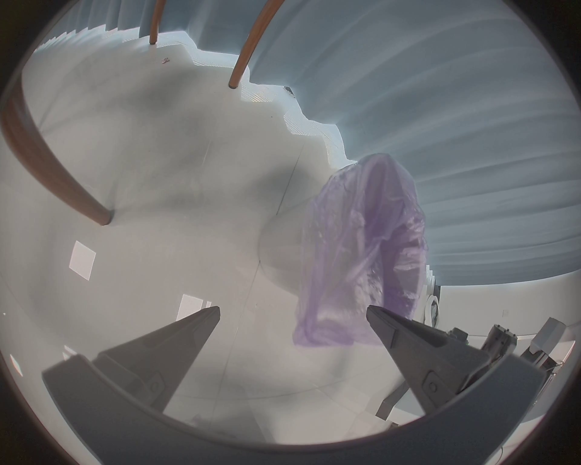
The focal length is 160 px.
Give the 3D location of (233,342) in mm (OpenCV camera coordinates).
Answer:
(-121, 232, 278)

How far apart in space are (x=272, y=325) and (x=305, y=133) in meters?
0.555

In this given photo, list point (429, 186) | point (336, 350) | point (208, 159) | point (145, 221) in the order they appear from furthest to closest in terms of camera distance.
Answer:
point (429, 186), point (336, 350), point (208, 159), point (145, 221)

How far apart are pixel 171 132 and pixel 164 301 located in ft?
1.086

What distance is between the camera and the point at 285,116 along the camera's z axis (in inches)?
16.12

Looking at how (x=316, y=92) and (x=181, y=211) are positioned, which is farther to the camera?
(x=316, y=92)

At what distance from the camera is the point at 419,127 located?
0.299 meters

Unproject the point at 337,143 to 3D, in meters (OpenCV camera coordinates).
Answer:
(0.183, -0.344, 0.546)

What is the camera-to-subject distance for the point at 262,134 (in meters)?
0.358

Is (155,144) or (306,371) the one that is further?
(306,371)

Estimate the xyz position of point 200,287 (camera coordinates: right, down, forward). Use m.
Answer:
(-0.172, 0.105, 0.267)

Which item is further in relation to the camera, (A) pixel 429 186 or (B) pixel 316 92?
(A) pixel 429 186

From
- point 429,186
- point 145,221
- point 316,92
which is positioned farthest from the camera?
point 429,186

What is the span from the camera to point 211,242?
0.902 feet

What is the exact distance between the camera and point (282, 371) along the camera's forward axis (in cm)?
32.1

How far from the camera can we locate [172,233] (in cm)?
23.8

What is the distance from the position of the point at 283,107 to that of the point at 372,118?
287 millimetres

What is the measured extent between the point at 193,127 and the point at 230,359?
0.501 metres

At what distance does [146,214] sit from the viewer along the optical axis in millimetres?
212

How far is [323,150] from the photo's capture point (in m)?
0.495

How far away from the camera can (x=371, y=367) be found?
1.755 ft

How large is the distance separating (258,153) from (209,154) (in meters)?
0.116

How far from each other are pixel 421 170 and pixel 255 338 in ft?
2.449
